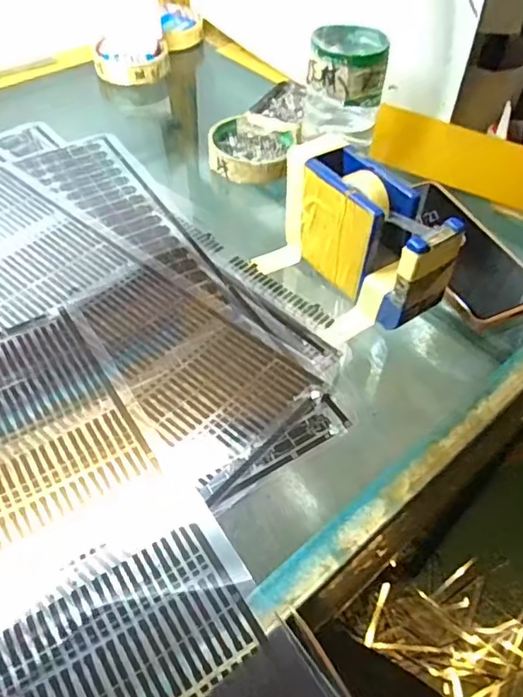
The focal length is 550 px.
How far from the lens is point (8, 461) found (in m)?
0.326

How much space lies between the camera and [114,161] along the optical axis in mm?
537

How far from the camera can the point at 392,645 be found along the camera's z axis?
97.0 cm

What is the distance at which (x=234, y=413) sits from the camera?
35.2 centimetres

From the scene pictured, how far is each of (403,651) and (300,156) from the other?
3.042 feet

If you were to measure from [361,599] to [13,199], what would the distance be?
89.2cm

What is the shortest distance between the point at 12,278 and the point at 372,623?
2.937 feet

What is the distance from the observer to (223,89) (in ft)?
2.801

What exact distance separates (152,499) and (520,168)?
0.426 meters

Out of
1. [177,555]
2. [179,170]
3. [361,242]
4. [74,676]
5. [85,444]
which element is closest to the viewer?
[74,676]

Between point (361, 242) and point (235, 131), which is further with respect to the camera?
point (235, 131)

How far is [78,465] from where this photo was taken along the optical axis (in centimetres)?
32.6

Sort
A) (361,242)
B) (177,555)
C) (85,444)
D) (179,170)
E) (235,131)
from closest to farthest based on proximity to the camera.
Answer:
1. (177,555)
2. (85,444)
3. (361,242)
4. (235,131)
5. (179,170)

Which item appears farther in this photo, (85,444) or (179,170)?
(179,170)

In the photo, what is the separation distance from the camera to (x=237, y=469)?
0.324 meters

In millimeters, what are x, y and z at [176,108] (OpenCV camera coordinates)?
(-127, -359, 867)

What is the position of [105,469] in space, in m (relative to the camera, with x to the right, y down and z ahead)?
(-0.092, 0.072, 0.324)

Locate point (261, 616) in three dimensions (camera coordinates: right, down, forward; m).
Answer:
(0.000, 0.139, 0.274)

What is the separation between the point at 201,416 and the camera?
1.145 feet

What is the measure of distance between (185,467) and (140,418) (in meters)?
0.047

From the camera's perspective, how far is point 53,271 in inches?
17.13

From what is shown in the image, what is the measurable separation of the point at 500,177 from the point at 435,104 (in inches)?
3.64

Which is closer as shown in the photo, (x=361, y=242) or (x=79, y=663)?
(x=79, y=663)
